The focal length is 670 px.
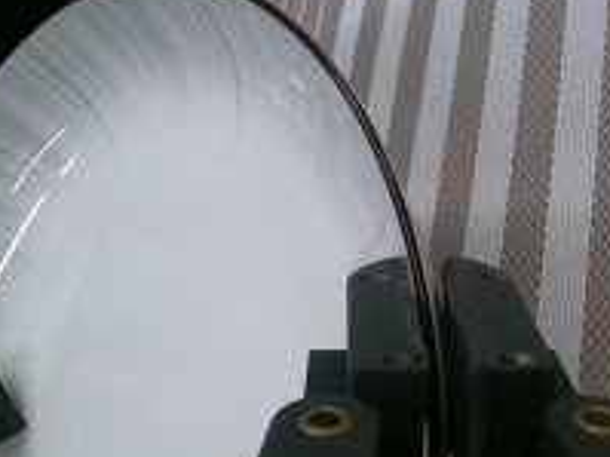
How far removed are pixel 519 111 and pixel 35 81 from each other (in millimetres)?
135

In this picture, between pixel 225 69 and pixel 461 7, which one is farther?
pixel 461 7

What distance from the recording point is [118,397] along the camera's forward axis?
186 mm

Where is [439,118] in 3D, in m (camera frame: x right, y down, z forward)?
(0.040, -0.032, 0.194)

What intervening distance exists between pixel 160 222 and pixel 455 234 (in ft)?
0.268

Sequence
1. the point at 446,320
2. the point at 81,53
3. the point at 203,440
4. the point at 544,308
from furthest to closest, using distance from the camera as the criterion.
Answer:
1. the point at 81,53
2. the point at 203,440
3. the point at 544,308
4. the point at 446,320

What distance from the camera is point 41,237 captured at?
212 millimetres

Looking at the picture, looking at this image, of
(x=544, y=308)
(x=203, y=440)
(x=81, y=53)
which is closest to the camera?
(x=544, y=308)

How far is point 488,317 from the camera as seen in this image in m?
0.084

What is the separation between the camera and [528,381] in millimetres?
71

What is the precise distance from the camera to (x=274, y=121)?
0.168 meters

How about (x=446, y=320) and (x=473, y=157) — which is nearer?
(x=446, y=320)

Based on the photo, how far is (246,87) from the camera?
17.1 centimetres

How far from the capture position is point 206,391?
0.562 feet

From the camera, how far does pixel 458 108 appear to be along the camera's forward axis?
19.1 centimetres

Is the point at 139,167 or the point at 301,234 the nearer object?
the point at 301,234

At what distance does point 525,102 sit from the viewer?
0.173 meters

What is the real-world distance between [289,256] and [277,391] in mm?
33

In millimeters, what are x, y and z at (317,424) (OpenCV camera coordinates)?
(1, 21, 70)

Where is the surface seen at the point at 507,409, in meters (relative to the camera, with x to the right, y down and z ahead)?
(0.023, 0.020, 0.072)

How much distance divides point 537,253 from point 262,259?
0.068m

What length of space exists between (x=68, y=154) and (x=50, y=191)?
13 mm

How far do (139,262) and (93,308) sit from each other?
20 millimetres
